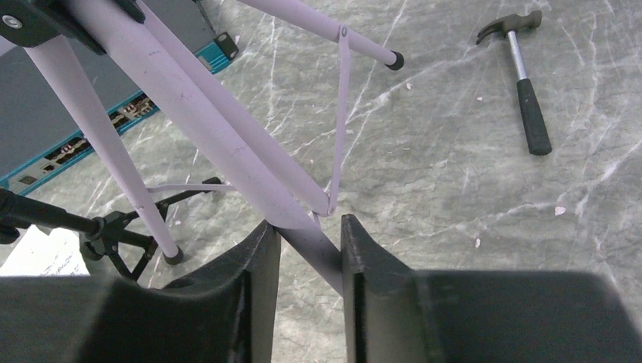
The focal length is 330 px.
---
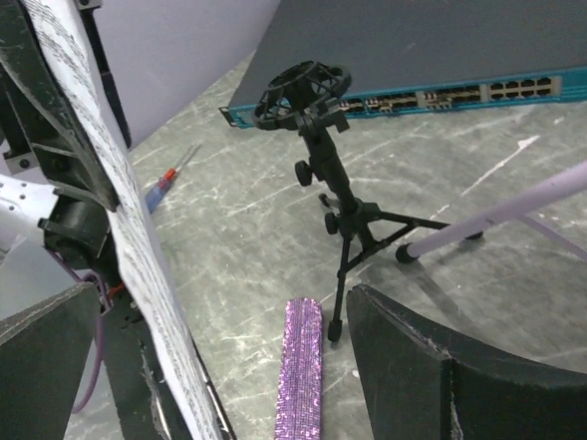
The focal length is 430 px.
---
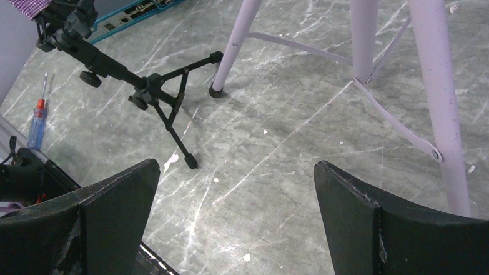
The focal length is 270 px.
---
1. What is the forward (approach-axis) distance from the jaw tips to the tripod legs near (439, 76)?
2.8 centimeters.
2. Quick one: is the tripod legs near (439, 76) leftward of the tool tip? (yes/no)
No.
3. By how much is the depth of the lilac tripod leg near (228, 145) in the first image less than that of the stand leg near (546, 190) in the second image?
12.6 centimeters.
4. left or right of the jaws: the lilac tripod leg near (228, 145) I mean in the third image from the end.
Left.
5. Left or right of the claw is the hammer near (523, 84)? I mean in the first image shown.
Right.
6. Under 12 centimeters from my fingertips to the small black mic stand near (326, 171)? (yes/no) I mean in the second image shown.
No.
